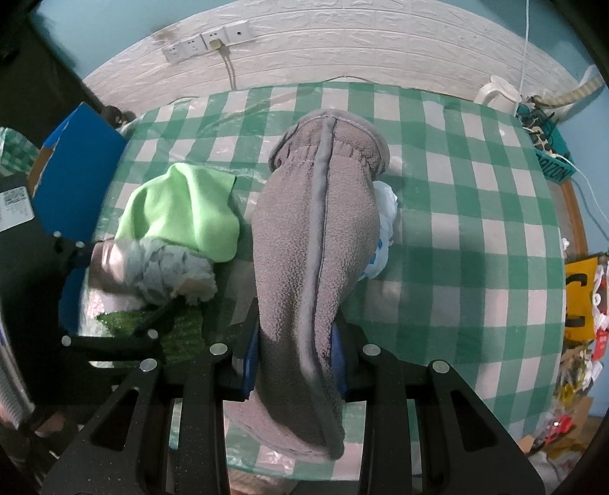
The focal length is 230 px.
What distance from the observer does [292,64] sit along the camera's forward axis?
62.0cm

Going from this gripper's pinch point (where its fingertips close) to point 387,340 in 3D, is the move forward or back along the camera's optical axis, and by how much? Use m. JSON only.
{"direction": "forward", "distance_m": 0.040}

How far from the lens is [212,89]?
737 mm

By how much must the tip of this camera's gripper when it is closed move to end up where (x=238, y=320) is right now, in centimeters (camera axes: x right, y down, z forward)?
(-4.9, 2.6, 6.1)

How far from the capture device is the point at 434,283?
0.175 m

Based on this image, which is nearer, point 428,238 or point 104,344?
point 104,344

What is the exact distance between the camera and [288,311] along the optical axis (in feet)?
0.329

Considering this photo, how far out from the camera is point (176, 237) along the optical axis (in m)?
0.174

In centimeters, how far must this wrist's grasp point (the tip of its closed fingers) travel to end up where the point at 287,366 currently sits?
3.9

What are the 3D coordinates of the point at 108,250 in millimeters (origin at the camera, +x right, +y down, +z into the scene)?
(-139, 3, 136)

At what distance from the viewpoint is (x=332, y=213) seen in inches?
4.44

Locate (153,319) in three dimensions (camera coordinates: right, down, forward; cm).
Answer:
(-9.6, 4.9, 13.3)

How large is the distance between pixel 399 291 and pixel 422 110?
0.203m

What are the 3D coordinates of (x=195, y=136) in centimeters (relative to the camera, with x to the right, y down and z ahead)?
(-12.3, -13.6, 24.9)

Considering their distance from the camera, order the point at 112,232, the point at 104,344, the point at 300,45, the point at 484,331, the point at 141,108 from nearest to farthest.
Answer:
the point at 104,344 → the point at 484,331 → the point at 112,232 → the point at 300,45 → the point at 141,108

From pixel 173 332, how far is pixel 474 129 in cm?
37.3

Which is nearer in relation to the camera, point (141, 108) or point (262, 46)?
point (262, 46)

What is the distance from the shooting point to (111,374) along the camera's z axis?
0.279 feet

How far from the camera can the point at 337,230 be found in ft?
0.361

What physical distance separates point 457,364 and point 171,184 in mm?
295

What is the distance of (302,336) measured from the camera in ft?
0.313

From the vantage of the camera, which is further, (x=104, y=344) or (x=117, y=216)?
(x=117, y=216)

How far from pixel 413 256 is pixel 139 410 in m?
0.207

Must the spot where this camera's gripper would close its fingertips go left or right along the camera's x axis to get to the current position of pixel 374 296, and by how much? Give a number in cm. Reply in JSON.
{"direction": "right", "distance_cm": 6.5}

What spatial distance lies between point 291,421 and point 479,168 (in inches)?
11.18

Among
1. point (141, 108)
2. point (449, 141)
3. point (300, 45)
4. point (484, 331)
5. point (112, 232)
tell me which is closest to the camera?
point (484, 331)

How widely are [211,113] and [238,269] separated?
0.657 ft
